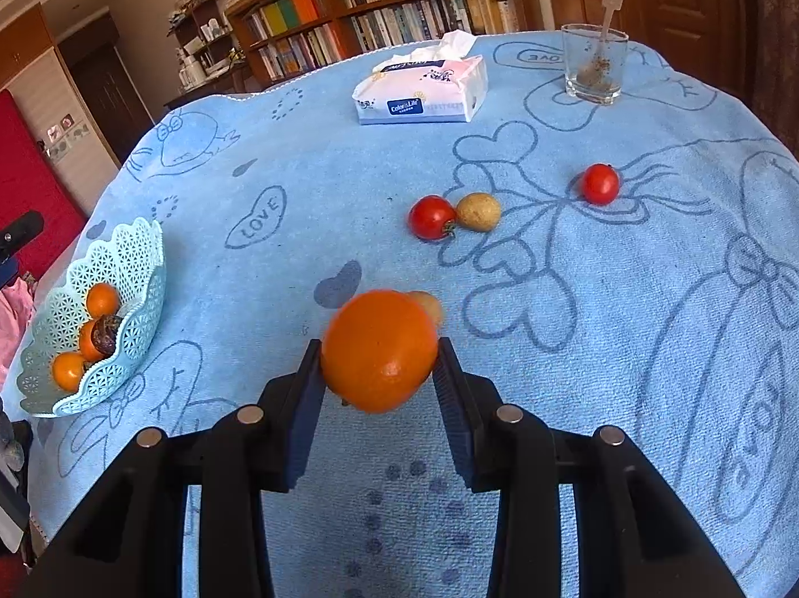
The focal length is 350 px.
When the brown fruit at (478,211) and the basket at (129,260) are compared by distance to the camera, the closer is the brown fruit.
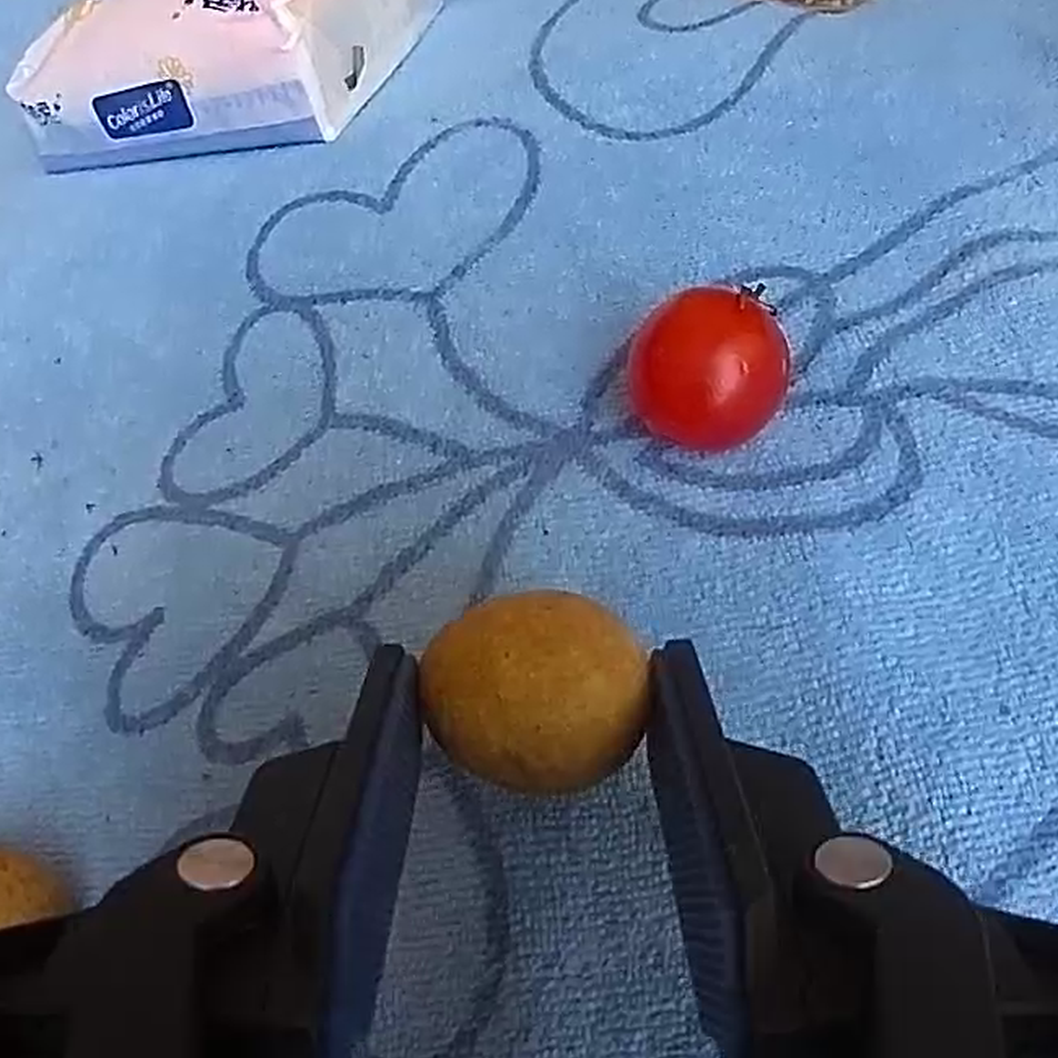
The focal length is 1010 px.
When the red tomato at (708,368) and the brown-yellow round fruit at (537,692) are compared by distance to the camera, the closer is the brown-yellow round fruit.
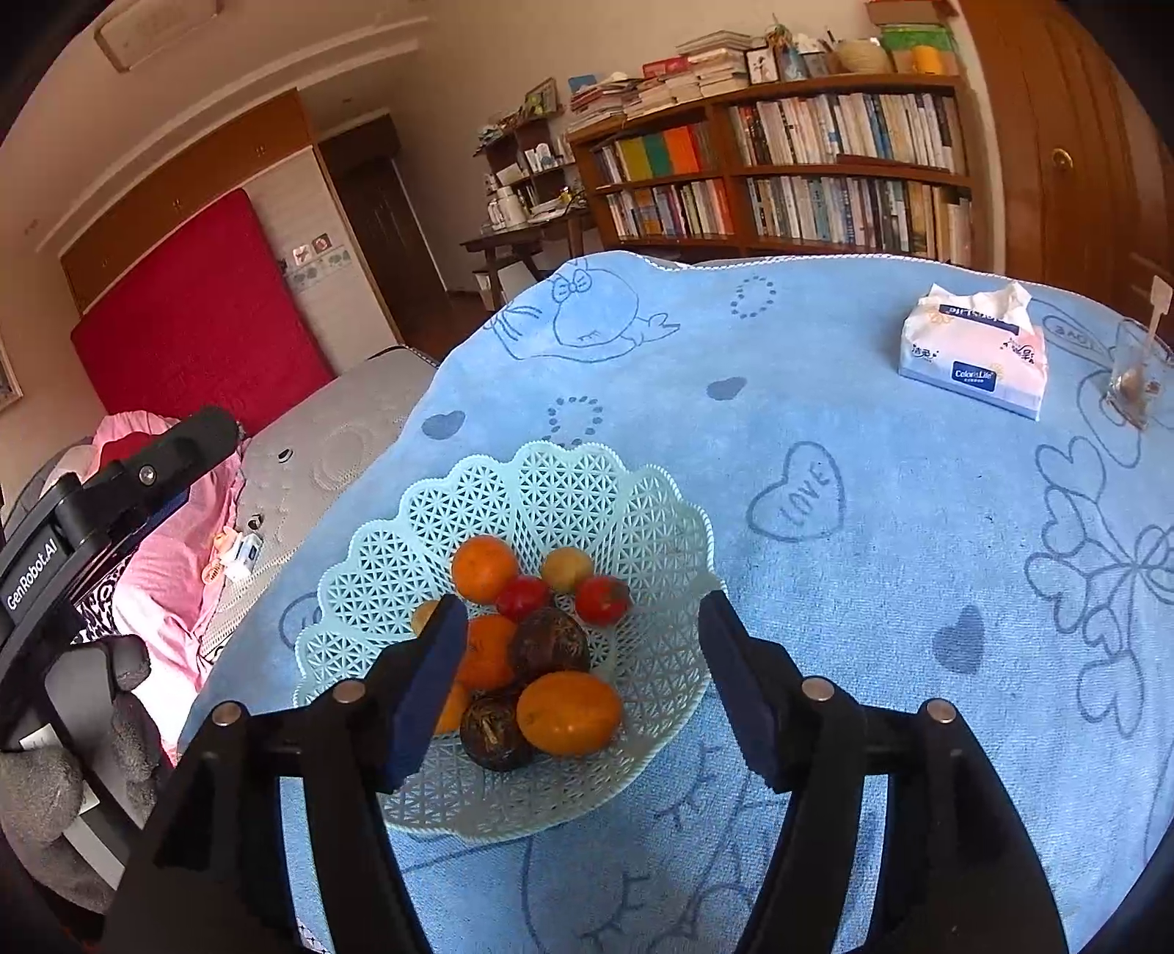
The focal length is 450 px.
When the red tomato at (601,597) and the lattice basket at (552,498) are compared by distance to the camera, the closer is the red tomato.
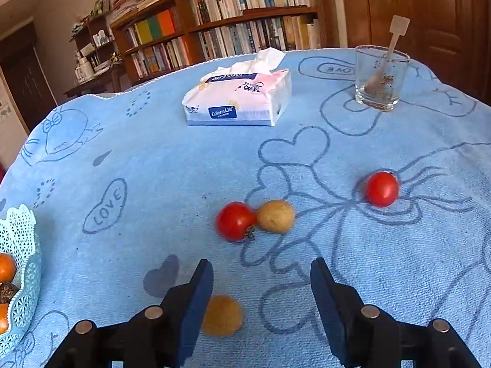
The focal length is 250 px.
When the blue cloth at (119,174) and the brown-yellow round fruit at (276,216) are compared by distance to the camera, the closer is the brown-yellow round fruit.
